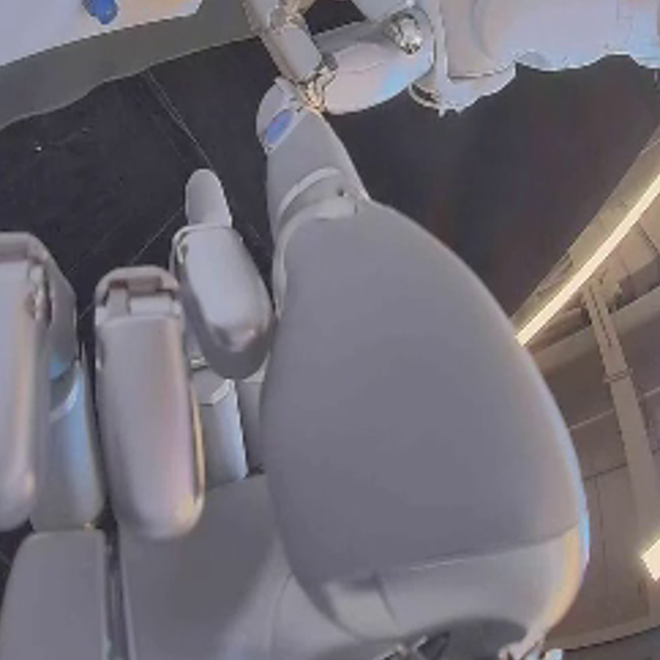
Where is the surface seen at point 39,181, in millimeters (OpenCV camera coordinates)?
(-598, -223, 583)

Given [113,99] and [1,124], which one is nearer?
[1,124]

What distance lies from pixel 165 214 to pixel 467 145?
79.8cm

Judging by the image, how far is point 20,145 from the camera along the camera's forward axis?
545mm

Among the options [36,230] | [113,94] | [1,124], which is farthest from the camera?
[113,94]

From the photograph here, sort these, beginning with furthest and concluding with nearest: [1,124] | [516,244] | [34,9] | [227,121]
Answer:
1. [516,244]
2. [227,121]
3. [1,124]
4. [34,9]

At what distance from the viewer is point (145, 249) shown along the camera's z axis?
30.03 inches

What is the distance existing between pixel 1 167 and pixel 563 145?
4.577 ft

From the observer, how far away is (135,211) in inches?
29.54

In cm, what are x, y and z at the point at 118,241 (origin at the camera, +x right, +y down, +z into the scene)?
(-46.4, -14.4, 71.7)

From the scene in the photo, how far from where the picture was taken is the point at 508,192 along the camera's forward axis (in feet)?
3.196

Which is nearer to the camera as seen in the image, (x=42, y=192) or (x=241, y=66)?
(x=42, y=192)

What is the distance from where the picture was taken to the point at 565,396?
250.3cm

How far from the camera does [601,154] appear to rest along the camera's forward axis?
0.895 metres

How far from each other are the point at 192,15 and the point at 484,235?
0.957 meters

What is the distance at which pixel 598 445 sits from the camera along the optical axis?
2.204 m

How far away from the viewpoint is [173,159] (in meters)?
0.828

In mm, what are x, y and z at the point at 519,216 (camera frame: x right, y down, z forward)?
(581, -258, 1018)

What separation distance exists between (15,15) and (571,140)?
1199 mm

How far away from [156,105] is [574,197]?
48.66 inches

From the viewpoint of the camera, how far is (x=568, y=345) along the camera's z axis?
2.548 meters

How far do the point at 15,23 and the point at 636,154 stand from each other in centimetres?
141.6

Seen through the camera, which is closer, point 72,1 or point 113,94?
point 72,1
